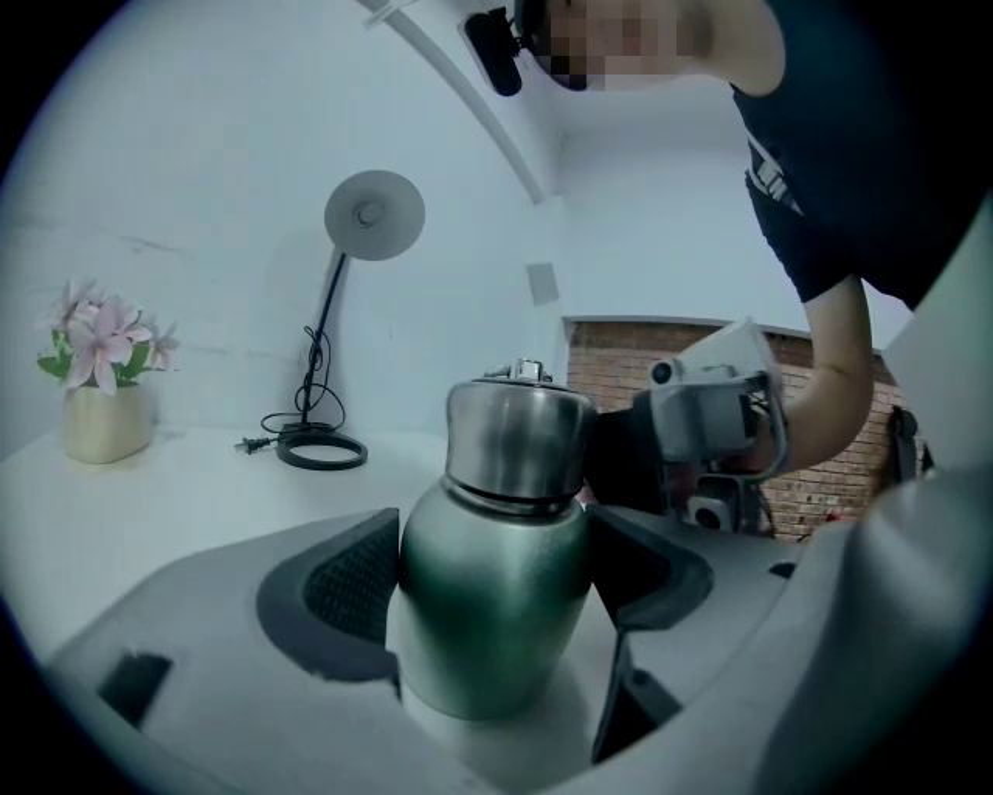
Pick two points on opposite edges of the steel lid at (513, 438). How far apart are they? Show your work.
Actual span ≈ 5.5 cm
Edge pixels: (448, 425), (584, 453)
Span in the image = √((584 - 448)² + (453 - 425)²) = 139 px
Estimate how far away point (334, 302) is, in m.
0.441
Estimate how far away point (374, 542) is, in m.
0.075
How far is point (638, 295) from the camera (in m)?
1.045
